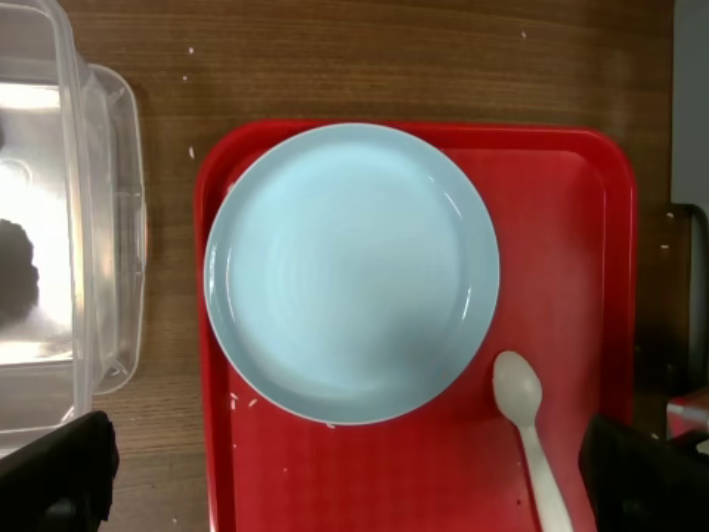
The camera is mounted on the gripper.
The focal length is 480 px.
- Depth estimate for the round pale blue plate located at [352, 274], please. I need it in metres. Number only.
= 0.312
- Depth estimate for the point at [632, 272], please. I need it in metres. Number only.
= 0.344
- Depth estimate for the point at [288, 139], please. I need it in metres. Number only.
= 0.281
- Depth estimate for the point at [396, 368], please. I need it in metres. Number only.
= 0.321
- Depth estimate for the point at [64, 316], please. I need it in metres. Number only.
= 0.279
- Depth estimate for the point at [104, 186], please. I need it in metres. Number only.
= 0.270
